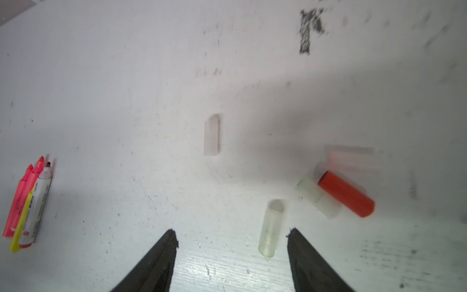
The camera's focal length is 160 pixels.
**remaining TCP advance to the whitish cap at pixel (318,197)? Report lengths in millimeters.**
Something like 49mm.

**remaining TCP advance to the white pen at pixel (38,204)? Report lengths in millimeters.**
Something like 137mm.

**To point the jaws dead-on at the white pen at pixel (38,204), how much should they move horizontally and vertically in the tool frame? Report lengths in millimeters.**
Shift 314mm left and 115mm down.

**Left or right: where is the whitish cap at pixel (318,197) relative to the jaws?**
The answer is right.

